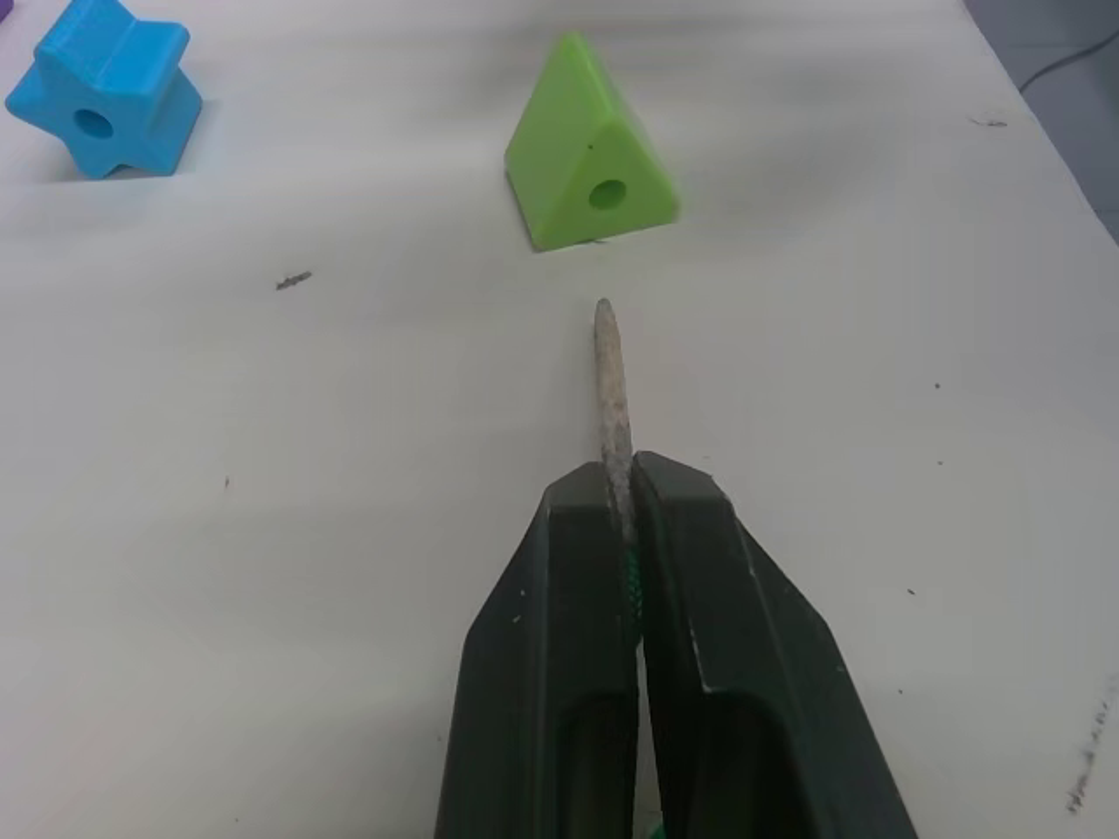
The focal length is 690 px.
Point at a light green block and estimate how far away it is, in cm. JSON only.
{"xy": [584, 154], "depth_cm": 12.5}
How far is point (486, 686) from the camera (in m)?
0.063
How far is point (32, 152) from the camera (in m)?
0.171
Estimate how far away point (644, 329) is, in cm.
12.8
